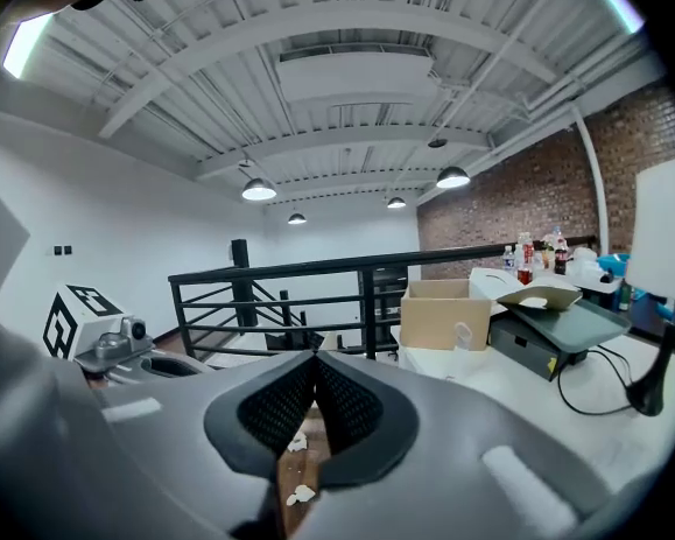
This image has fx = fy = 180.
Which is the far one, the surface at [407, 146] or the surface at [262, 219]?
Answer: The farther one is the surface at [262, 219].
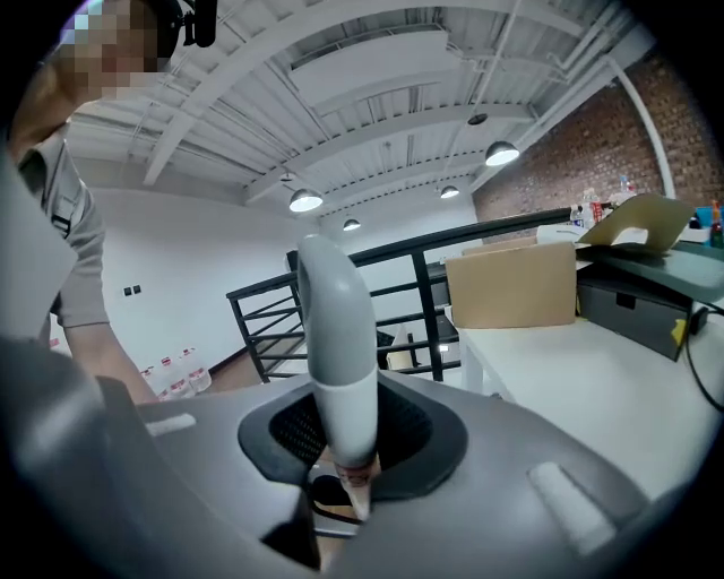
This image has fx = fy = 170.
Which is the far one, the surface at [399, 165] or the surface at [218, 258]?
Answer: The farther one is the surface at [399, 165].
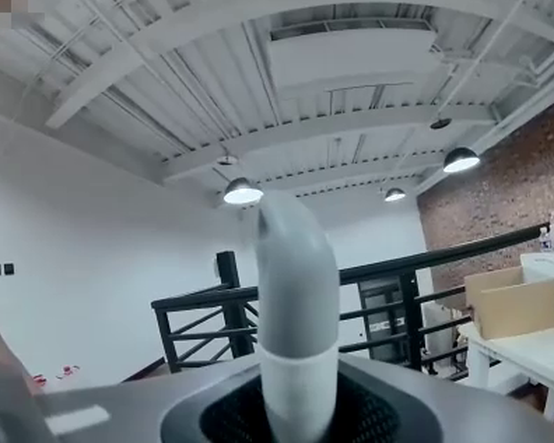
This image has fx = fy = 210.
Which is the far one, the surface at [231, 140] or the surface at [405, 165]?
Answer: The farther one is the surface at [405, 165].
